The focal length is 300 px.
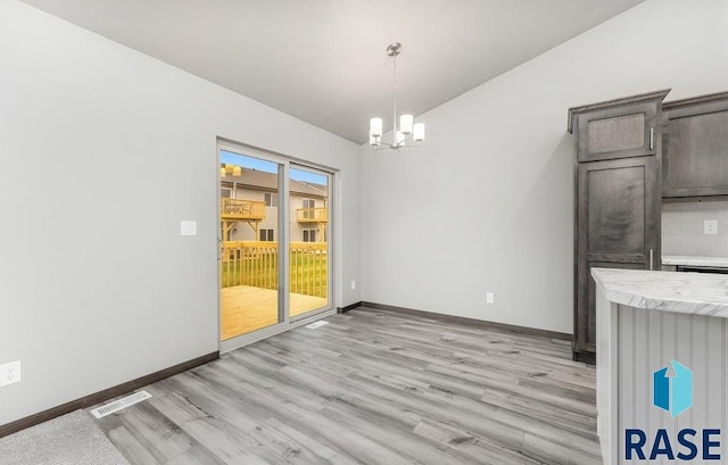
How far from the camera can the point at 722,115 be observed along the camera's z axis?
2467 millimetres

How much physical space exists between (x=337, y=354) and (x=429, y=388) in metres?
1.02

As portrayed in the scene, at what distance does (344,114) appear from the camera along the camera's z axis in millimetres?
3879

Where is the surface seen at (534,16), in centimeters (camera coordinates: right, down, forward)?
(156, -198, 279)

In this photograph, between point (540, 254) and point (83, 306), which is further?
point (540, 254)

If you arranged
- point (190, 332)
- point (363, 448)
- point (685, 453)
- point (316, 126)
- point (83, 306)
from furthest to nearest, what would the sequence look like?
point (316, 126)
point (190, 332)
point (83, 306)
point (363, 448)
point (685, 453)

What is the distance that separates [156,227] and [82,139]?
76 centimetres

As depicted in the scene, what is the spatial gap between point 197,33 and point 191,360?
8.89 feet

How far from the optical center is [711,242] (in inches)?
107

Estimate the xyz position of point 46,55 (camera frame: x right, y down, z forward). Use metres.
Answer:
(-2.05, -1.14, 1.96)

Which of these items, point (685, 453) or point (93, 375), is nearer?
point (685, 453)

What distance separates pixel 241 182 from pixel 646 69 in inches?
169

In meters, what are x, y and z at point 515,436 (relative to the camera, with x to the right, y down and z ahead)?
(0.90, 1.20, 1.79)

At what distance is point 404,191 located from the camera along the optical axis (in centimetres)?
438

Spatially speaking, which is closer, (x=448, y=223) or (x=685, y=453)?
(x=685, y=453)

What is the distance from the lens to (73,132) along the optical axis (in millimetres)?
2062

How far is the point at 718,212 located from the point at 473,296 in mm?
2321

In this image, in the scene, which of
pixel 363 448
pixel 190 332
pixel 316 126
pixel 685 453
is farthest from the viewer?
pixel 316 126

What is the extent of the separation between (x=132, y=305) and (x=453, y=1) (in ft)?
11.5

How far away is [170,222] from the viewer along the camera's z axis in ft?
8.41

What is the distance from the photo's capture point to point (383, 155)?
15.0 feet

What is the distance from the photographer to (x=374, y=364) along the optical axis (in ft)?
9.09

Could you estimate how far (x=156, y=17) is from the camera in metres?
2.13
